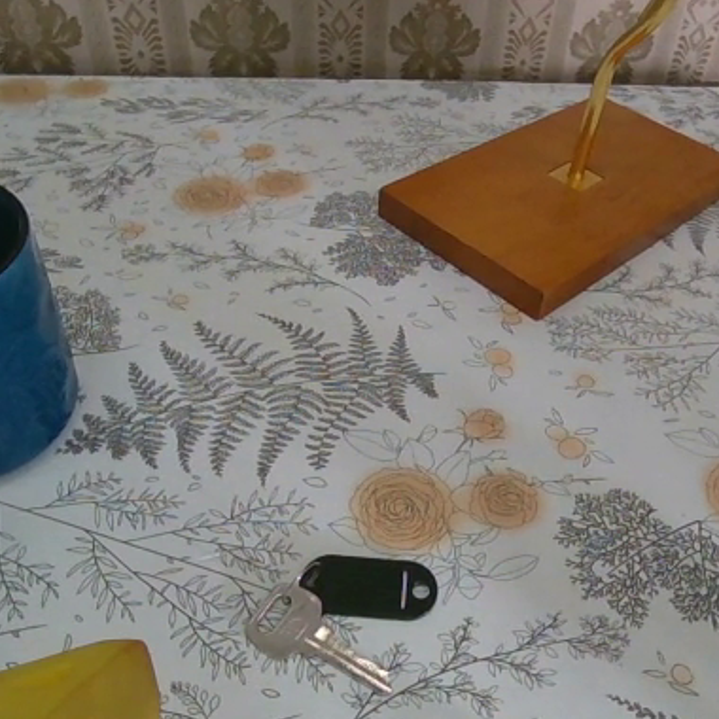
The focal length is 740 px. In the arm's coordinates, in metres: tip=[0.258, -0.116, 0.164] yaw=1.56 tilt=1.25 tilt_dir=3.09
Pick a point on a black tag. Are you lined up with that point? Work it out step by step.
Black tag: at (360, 593)
Where the gripper would land if lowered straight down: below the image
Error right in the image ≈ -0.014 m
Error up in the image ≈ 0.095 m
Image right, in the arm's axes = (cos(yaw), sin(yaw)) = (cos(1.56), sin(1.56)) = (0.011, 1.000)
Image up, in the arm's axes = (-sin(yaw), cos(yaw)) = (-1.000, 0.011)
Move = error right * image right + error up * image up = -0.014 * (0.011, 1.000) + 0.095 * (-1.000, 0.011) = (-0.095, -0.013) m
Target = tip + move = (0.258, -0.116) + (-0.095, -0.013) = (0.163, -0.129) m
Length of the move = sqrt((-0.095)^2 + (-0.013)^2) = 0.096 m
Lined up (within 0.02 m)? 0.096 >= 0.02, so no
